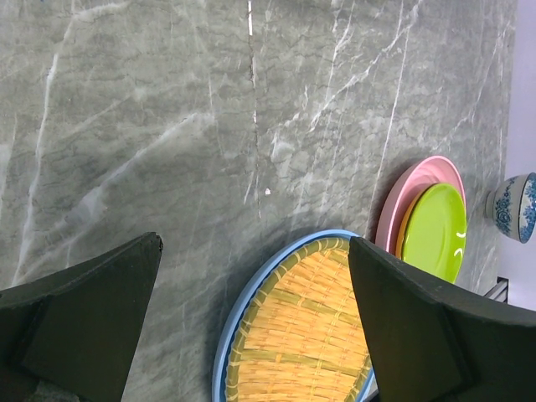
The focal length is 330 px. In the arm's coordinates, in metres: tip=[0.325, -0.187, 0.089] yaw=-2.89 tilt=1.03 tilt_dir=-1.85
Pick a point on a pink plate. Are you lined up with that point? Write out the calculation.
Pink plate: pixel (436, 169)
Spot straight below the gripper: (179, 225)
Error right in the image ≈ 0.319 m
Error up in the image ≈ 0.048 m
Image right, in the arm's axes = (cos(yaw), sin(yaw)) = (cos(-2.89), sin(-2.89)) = (-0.969, -0.249)
Image up, in the arm's axes = (-sin(yaw), cos(yaw)) = (0.249, -0.969)
Move = error right · image right + error up · image up = 0.319 · (-0.969, -0.249) + 0.048 · (0.249, -0.969) = (-0.297, -0.126) m
Goal = tip + move = (0.325, -0.187) + (-0.297, -0.126) = (0.028, -0.313) m
Distance to move = √((-0.297)² + (-0.126)²) = 0.323 m
Lined up (within 0.02 m)? 0.323 ≥ 0.02, so no
